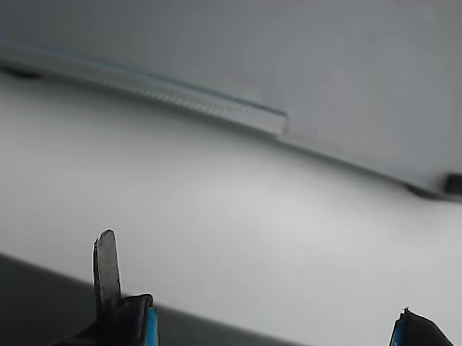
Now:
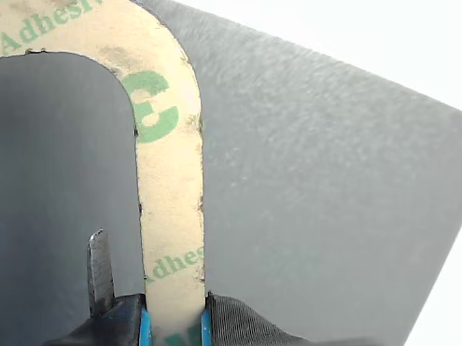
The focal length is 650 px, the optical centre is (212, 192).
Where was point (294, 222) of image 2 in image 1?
out of view
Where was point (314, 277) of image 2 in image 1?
out of view
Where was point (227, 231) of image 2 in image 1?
out of view
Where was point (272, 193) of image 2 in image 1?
out of view
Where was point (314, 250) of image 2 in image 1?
out of view
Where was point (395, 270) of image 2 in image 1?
out of view
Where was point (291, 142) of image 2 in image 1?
out of view
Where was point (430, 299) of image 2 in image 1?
out of view
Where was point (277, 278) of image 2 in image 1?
out of view
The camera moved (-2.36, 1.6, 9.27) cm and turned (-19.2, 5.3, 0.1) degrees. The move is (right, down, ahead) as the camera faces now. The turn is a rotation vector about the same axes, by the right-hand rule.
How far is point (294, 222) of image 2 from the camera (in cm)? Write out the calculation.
Match in image 1: out of view, so can't triangulate
Estimated depth ≈ 18.7 cm
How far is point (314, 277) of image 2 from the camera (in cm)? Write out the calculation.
Match in image 1: out of view, so can't triangulate
Estimated depth ≈ 19.6 cm
